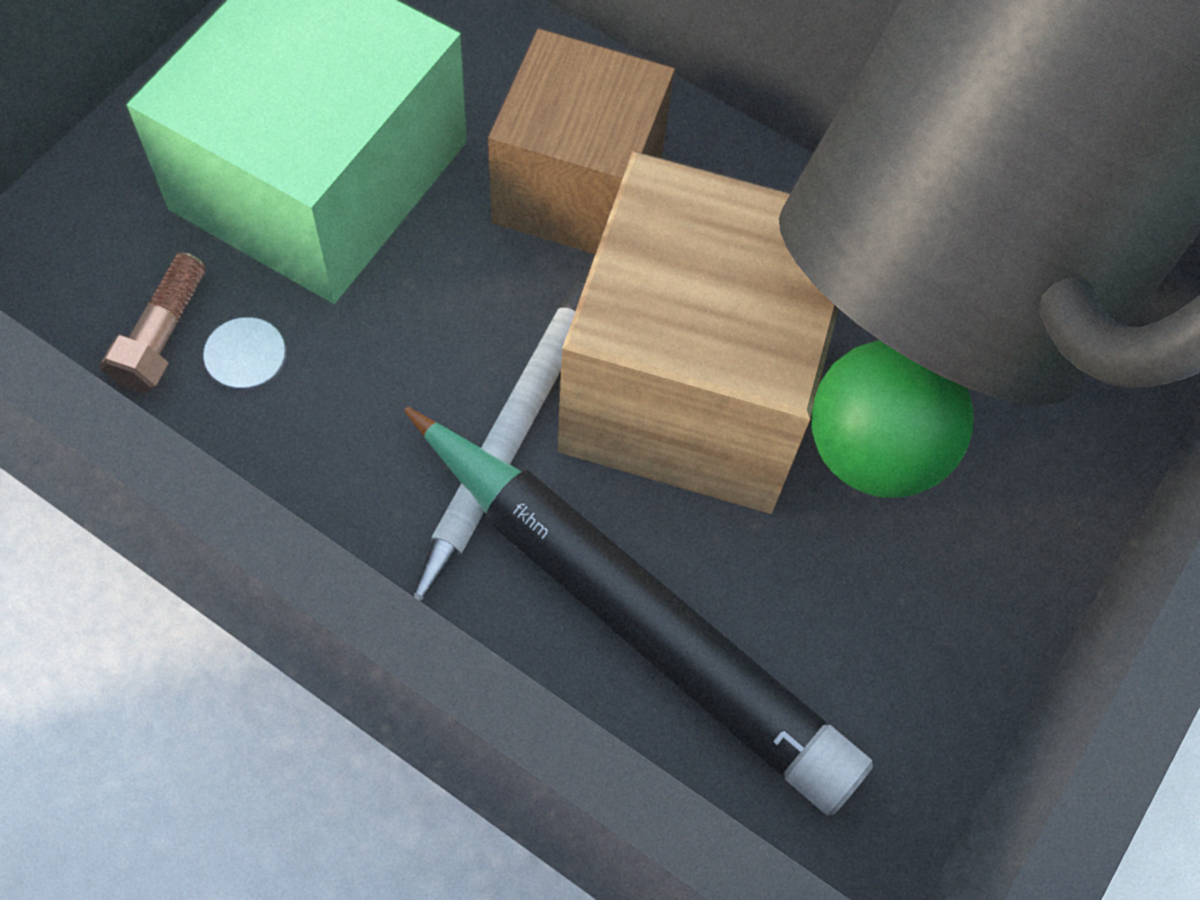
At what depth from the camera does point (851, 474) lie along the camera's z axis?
0.913 feet

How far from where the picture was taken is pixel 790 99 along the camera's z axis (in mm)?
362

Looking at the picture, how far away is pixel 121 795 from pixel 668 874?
0.435 ft

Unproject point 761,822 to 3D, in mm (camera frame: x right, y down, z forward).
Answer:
(34, 78, 299)

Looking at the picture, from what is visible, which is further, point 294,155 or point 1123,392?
point 1123,392

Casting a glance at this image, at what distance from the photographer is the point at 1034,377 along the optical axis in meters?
0.258

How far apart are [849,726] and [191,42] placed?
0.704ft

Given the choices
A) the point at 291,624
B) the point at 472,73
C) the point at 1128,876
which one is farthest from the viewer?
the point at 472,73

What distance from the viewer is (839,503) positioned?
13.03 inches

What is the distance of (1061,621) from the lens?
32.1cm

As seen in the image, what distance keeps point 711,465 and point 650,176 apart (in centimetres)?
6.4

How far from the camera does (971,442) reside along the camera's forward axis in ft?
1.113

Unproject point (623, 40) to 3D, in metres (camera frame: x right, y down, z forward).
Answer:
(0.006, -0.111, 0.384)

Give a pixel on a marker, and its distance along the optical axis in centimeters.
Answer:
(657, 623), 30.1 centimeters

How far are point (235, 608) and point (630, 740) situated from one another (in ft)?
0.288

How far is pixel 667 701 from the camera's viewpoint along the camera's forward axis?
30.9 centimetres

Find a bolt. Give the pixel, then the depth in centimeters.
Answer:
[153, 328], 33.1 centimeters

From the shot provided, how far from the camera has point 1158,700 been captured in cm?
23.9

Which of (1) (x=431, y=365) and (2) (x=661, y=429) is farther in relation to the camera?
(1) (x=431, y=365)
